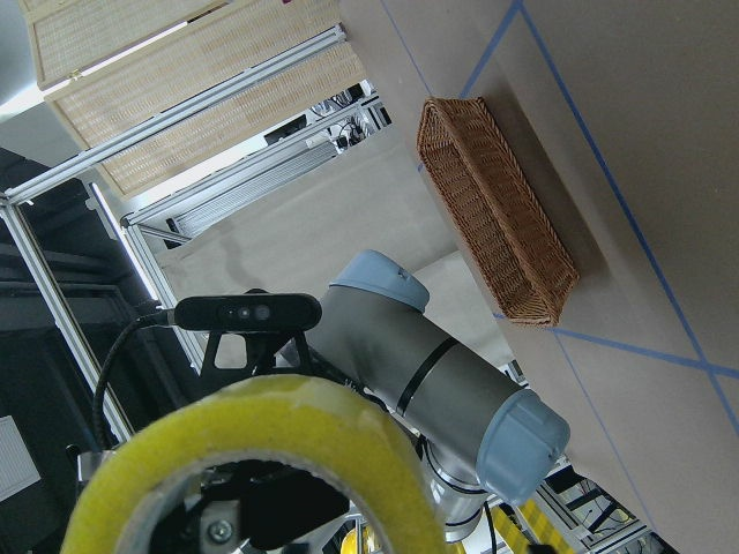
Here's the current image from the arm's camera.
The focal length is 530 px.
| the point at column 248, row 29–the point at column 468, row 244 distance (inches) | 46.7 |
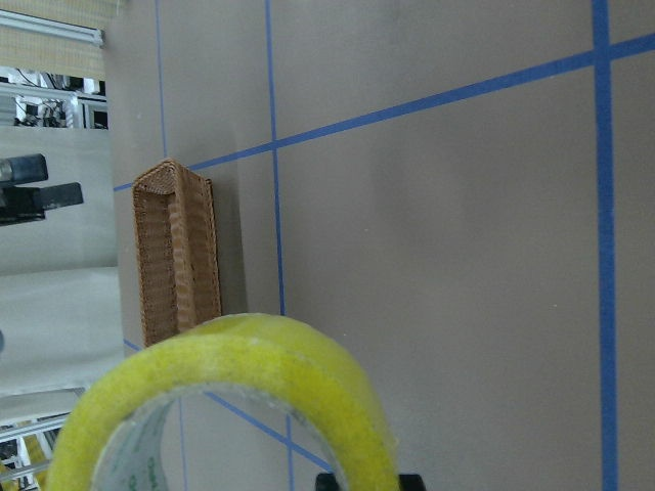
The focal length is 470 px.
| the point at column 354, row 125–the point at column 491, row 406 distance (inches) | 11.7 |
